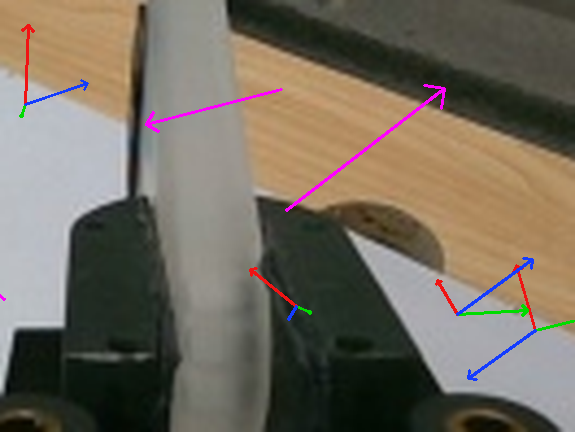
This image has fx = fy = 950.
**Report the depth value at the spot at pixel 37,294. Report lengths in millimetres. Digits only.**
276

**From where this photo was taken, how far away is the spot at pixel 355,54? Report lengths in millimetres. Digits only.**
1475

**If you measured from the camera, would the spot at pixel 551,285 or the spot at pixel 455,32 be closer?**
spot at pixel 551,285

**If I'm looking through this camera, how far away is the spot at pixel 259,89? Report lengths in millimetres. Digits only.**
389

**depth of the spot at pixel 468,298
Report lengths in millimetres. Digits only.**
288

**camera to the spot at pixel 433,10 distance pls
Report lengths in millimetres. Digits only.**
1564

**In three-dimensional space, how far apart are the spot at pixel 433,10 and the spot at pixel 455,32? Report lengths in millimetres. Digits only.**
67

